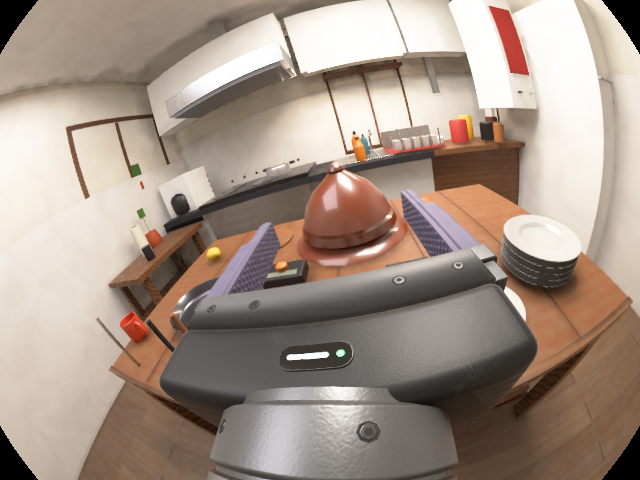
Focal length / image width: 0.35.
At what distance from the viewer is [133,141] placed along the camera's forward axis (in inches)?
73.16

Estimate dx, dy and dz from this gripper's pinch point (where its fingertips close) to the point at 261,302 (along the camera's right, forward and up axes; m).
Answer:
(-0.036, -0.109, -0.040)

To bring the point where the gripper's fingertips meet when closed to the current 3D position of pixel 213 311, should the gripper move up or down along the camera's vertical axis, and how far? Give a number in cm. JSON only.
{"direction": "down", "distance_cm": 4.5}

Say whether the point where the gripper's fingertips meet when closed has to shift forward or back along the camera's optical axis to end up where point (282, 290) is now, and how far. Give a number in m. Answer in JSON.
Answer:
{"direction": "back", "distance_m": 0.105}

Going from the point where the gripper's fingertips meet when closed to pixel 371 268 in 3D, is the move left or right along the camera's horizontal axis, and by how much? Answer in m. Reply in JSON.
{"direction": "right", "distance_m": 0.147}

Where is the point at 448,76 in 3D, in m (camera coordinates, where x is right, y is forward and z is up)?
(1.625, 1.953, 2.068)

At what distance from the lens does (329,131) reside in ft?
8.219

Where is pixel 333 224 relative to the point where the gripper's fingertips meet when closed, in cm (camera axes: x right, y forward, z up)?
(3.1, 56.4, 3.5)

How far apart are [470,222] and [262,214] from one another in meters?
1.789

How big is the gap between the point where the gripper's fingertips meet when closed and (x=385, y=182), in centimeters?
186.0

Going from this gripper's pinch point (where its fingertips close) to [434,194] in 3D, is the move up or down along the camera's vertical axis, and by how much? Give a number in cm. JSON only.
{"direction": "up", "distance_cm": 22.6}

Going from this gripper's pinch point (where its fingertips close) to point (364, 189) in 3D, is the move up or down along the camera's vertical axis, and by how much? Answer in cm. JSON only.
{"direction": "up", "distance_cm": 16.1}

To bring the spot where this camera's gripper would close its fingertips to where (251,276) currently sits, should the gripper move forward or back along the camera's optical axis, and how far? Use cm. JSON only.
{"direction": "back", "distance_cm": 5.0}

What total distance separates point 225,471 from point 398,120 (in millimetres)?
2936

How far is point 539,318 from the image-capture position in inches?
12.01

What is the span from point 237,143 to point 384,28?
2296 millimetres

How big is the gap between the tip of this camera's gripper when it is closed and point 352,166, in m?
1.695

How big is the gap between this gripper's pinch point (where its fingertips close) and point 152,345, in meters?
0.829

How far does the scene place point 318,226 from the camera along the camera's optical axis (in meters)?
0.782

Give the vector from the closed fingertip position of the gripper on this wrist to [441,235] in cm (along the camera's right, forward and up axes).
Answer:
(4.5, -8.5, -1.5)
